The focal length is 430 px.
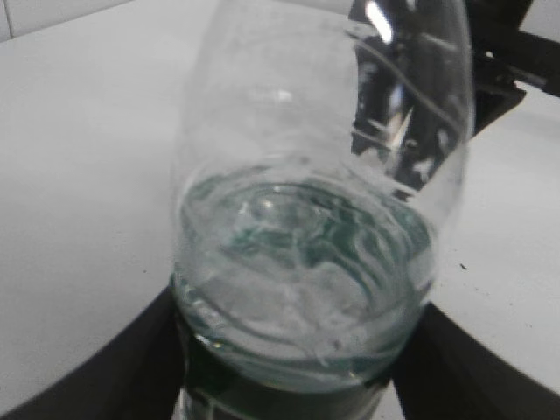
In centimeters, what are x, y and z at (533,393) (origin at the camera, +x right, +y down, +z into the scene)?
(4.2, 3.3, 7.2)

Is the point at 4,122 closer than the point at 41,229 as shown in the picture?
No

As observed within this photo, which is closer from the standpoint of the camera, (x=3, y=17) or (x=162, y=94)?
(x=162, y=94)

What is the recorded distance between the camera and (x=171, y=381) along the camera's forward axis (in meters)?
0.10

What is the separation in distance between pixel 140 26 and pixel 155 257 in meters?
0.36

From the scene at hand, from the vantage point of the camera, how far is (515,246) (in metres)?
0.27

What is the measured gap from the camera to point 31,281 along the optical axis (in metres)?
0.19

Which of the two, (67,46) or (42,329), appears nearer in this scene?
(42,329)

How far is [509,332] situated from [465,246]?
61 mm

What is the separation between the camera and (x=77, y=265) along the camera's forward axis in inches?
8.09

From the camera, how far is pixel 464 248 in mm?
262

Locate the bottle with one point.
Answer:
(315, 218)

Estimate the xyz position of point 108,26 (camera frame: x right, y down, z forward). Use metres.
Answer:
(-0.188, -0.186, 0.477)

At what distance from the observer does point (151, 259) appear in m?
0.22

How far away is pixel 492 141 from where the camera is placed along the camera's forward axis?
38.2 centimetres

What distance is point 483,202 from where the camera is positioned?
304 millimetres

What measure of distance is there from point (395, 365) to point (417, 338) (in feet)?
0.07

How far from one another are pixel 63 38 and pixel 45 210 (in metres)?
0.27
